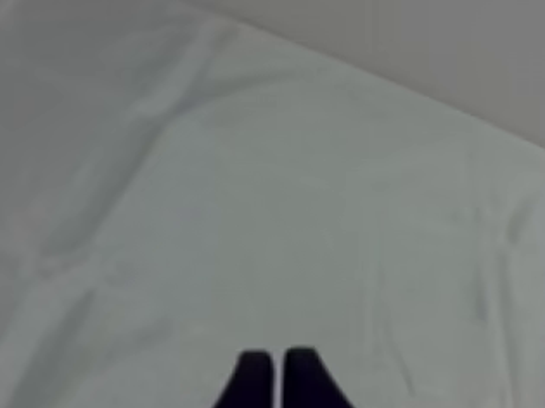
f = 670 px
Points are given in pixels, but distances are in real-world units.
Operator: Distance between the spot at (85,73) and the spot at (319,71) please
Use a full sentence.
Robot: From the spot at (85,73) to the spot at (319,71) it is 20 cm.
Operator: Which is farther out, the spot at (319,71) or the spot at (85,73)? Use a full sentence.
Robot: Of the spot at (319,71) and the spot at (85,73), the more remote from the camera is the spot at (319,71).
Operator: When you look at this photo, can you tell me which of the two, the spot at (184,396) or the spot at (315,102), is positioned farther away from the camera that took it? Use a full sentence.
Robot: Looking at the spot at (184,396) and the spot at (315,102), the one further back is the spot at (315,102).
